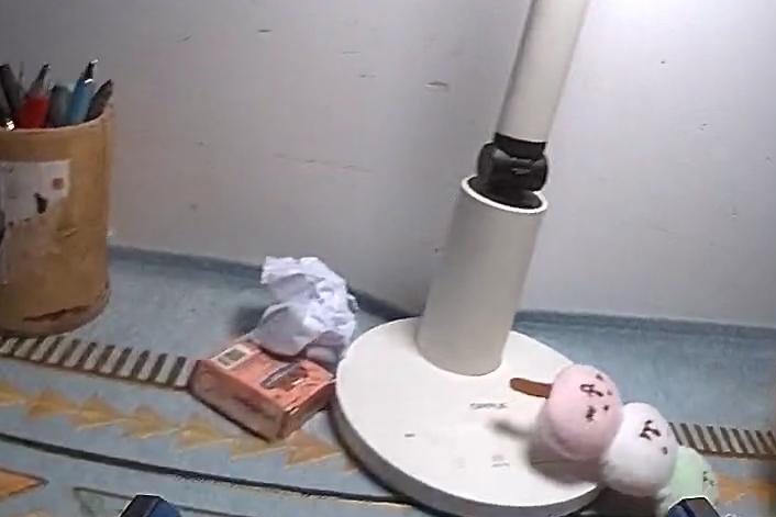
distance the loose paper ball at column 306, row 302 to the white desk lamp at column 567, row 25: 19 cm
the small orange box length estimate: 7 cm
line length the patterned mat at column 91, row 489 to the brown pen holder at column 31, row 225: 14 cm
